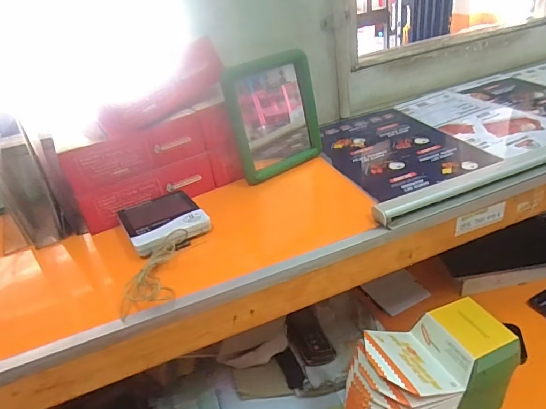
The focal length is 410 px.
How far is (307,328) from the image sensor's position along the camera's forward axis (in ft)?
2.430

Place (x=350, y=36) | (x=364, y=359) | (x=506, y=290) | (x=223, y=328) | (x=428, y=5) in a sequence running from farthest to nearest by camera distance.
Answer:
(x=428, y=5) > (x=506, y=290) > (x=350, y=36) > (x=364, y=359) > (x=223, y=328)

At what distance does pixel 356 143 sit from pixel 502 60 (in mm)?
472

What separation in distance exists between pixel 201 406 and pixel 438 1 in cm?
268.8

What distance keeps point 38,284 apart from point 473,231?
56.8 cm

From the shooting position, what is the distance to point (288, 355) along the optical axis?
68.6cm

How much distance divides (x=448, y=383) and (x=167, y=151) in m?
0.482

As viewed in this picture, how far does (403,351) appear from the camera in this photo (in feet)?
1.808

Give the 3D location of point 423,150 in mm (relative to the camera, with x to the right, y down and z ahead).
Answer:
(230, -82, 624)

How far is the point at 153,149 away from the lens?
0.549 m

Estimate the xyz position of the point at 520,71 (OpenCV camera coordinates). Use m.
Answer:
(0.525, -0.282, 0.856)

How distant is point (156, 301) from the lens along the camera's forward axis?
42.4cm

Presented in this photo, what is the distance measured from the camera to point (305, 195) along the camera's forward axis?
25.92 inches

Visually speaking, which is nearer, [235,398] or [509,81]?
[235,398]

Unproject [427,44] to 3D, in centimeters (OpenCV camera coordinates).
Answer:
(31.1, -32.3, 82.1)

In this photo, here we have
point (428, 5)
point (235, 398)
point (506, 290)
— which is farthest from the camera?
point (428, 5)

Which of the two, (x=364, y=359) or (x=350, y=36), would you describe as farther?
(x=350, y=36)

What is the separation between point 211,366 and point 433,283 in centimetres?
48.4

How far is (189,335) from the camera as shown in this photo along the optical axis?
1.463 ft

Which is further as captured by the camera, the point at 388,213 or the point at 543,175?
the point at 543,175

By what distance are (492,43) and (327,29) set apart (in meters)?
0.390

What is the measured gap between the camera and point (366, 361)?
20.22 inches

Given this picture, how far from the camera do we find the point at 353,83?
76.0cm
